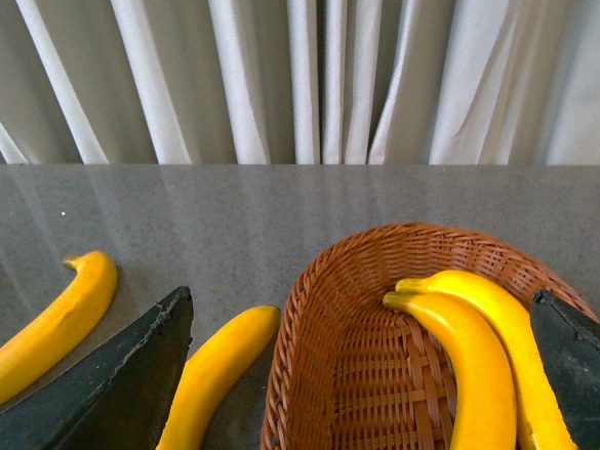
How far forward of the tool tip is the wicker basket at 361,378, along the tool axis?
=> 138mm
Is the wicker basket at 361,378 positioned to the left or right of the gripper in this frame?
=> right
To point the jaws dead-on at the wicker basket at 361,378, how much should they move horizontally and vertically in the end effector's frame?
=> 18mm right; 211mm down
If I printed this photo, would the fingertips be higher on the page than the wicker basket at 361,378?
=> yes
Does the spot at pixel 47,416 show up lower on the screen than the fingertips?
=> yes
